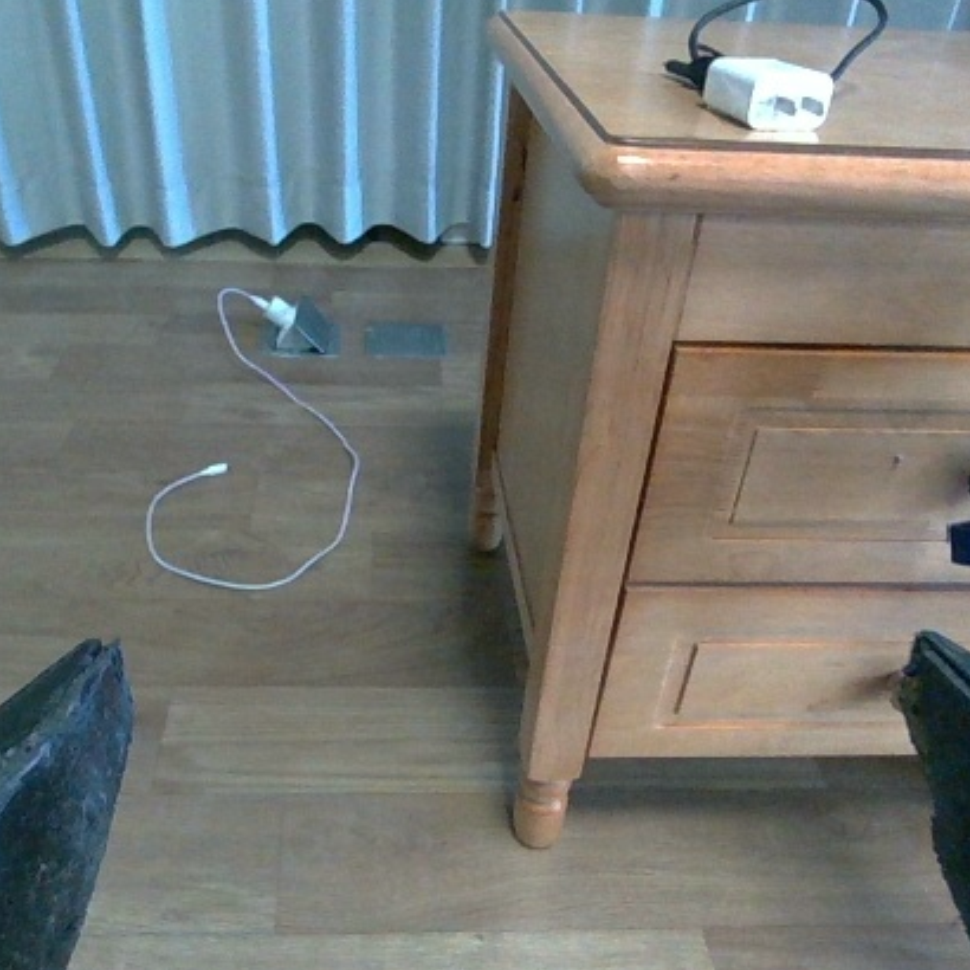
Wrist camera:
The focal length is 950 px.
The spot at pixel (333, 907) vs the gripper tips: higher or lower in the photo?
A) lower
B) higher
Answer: A
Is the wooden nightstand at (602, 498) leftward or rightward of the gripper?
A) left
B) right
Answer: B
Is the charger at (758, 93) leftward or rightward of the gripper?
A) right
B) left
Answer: A
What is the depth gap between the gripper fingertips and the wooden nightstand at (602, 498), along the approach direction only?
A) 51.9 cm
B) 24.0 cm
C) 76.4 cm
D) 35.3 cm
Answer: D
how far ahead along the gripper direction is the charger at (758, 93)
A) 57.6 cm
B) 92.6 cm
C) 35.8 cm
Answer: C
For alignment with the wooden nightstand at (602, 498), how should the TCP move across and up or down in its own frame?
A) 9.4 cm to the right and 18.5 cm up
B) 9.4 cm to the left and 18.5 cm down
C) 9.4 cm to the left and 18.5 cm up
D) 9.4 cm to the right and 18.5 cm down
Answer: D
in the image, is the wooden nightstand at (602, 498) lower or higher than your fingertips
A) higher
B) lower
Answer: A
